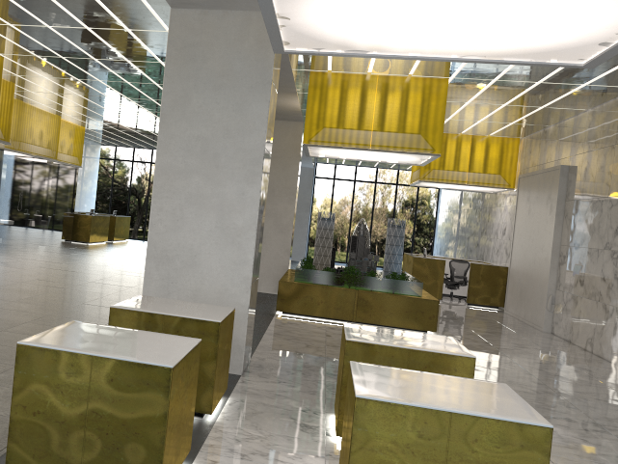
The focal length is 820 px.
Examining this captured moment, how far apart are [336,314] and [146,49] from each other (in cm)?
773

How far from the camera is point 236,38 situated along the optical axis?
40.3 ft

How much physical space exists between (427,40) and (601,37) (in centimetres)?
137

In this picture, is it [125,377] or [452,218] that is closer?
[125,377]

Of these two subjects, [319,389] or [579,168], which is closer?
[319,389]

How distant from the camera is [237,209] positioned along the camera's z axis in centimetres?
1233

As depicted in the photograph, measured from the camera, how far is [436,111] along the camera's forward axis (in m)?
20.1

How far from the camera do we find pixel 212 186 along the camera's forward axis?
12.3 metres

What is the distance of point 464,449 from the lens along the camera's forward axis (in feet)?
20.5

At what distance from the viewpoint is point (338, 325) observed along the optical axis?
2014 cm

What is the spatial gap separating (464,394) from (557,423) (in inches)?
232

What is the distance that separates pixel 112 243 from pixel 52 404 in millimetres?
38977

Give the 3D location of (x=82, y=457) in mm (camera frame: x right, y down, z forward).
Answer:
(-1753, 1786, 6302)

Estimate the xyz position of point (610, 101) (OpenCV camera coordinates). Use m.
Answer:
(6.83, -3.08, 21.83)

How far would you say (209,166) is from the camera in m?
12.3

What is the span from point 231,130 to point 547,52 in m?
5.04

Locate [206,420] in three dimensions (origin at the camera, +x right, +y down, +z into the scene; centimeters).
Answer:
(-116, 214, 942)

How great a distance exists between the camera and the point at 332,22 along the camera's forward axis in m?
7.63

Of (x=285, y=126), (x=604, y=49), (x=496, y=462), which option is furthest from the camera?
(x=285, y=126)

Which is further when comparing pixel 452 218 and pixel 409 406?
pixel 452 218

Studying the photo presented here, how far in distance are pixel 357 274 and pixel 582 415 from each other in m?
8.52

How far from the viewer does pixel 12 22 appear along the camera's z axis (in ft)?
53.5

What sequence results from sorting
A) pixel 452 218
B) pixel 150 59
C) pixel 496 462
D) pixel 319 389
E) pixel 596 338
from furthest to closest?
pixel 452 218 → pixel 596 338 → pixel 150 59 → pixel 319 389 → pixel 496 462
